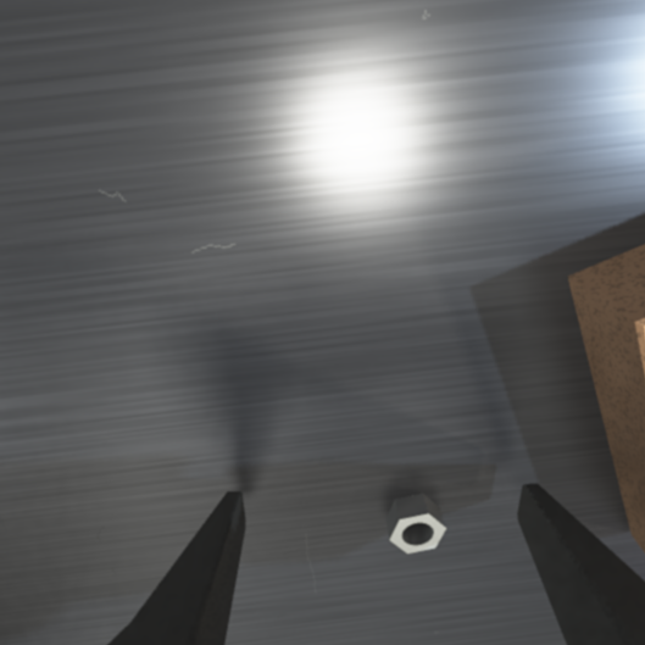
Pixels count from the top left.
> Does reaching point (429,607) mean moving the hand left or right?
right
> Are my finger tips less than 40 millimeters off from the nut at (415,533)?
yes
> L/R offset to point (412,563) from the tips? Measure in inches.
right: 0.4
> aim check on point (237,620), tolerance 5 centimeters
no
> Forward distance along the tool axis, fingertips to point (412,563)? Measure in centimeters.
0.7
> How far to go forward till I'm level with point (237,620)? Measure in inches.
0.2
